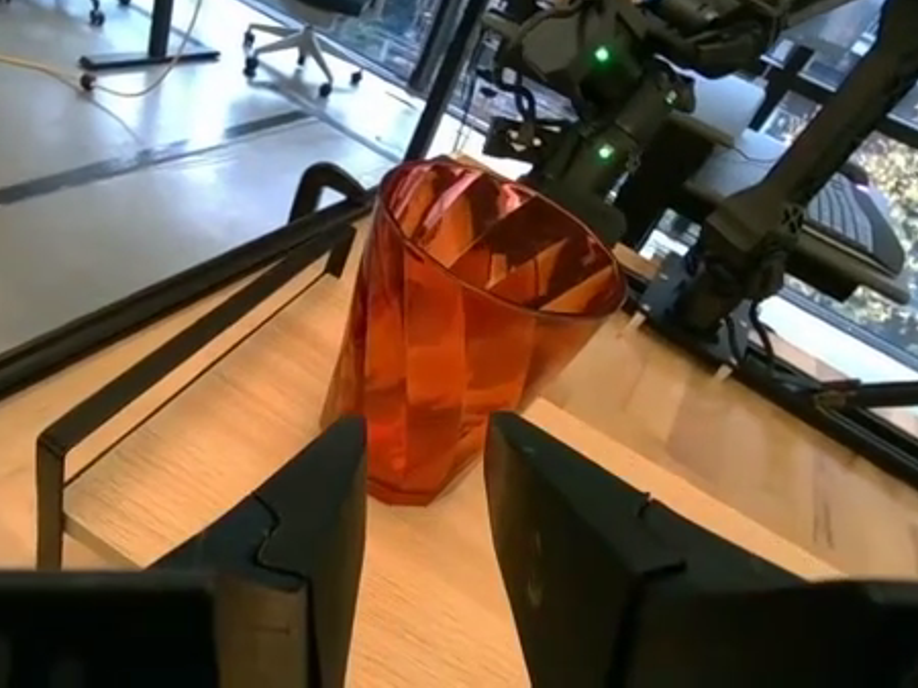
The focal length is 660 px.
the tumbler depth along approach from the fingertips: 9.8 centimeters
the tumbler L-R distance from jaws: 2.2 centimeters to the right
